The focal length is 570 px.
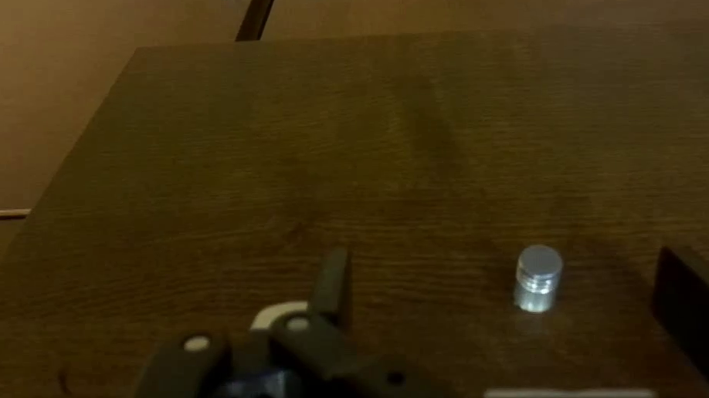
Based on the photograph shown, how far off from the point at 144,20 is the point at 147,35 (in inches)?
1.43

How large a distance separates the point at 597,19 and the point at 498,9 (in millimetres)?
92

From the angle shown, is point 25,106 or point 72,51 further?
point 72,51

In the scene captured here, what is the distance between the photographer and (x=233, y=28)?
1.855 ft

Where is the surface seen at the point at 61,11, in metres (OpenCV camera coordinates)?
(-0.315, -0.203, 0.641)

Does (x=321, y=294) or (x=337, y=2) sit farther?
(x=337, y=2)

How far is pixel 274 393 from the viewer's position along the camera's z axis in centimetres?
11.6

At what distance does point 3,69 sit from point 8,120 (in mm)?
95

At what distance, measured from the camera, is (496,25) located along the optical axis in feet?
1.708

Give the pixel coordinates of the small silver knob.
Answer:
(538, 279)

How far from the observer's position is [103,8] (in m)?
0.633

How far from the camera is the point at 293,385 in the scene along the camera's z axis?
11.6cm

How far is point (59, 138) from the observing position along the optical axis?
1.496 feet

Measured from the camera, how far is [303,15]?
564 millimetres

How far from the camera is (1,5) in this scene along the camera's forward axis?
2.195ft

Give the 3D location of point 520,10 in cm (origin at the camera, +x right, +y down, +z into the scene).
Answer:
(16.1, -18.2, 53.7)
